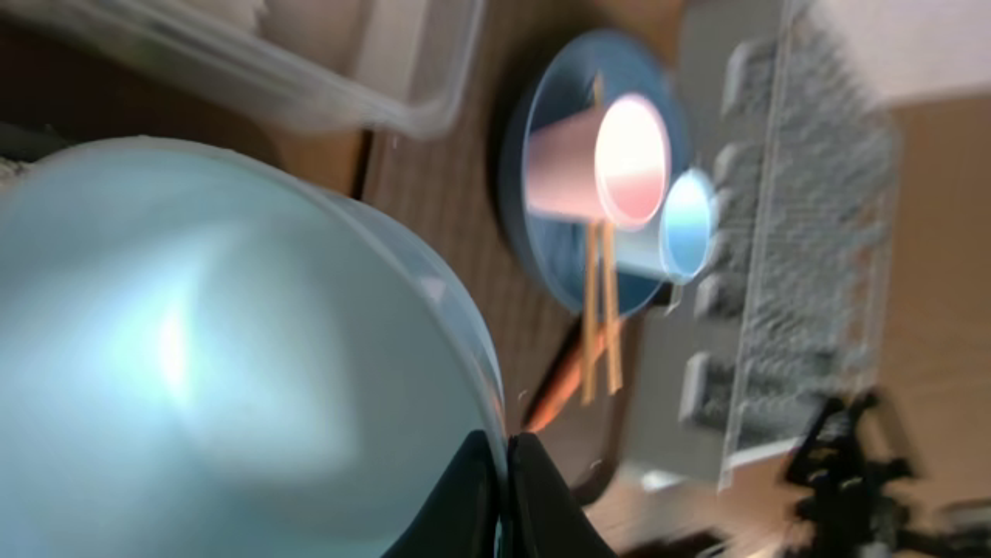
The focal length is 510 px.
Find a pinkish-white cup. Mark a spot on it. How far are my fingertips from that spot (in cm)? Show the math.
Where the fingertips would meet: pixel (494, 458), depth ≈ 9.5 cm
Pinkish-white cup: pixel (596, 154), depth ≈ 28.5 cm
Ahead = object depth - fingertip depth = 28.5 - 9.5 = 19.0 cm
Right of the fingertips ≈ 5.6 cm
Down from the fingertips ≈ -10.5 cm
Straight-line distance = √(ahead² + right² + down²) = √(19.0² + 5.6² + (-10.5)²) = 22.4 cm
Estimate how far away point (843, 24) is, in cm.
70.6
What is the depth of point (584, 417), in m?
0.440
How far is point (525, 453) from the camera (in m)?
0.083
